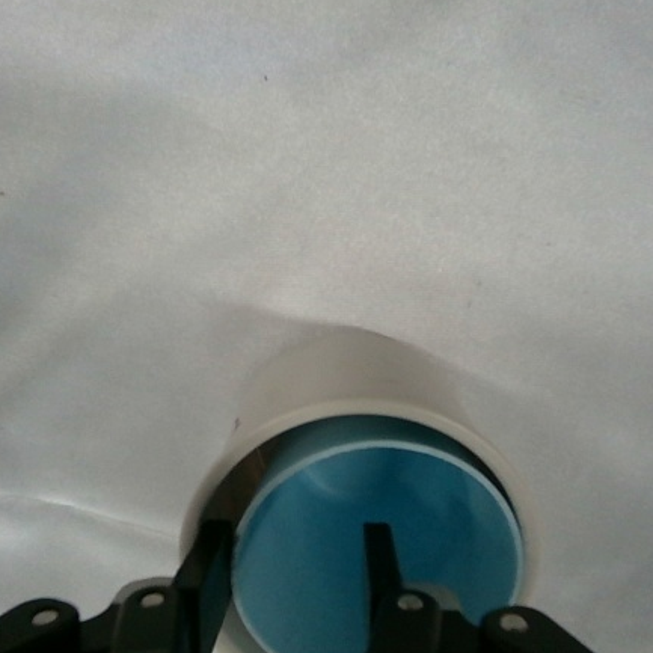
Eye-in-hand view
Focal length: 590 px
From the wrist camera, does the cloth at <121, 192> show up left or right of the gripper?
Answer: Compared with the jaws, the cloth at <121, 192> is off to the left.
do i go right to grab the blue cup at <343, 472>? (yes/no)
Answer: Yes.
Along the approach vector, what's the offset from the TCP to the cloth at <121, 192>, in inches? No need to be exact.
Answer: Only counting the approach direction, the cloth at <121, 192> is forward of the fingertip plane by 2 inches.
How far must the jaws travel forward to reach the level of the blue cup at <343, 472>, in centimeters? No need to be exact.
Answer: The fingertips would come level with the blue cup at <343, 472> after a forward move of 6 centimeters.
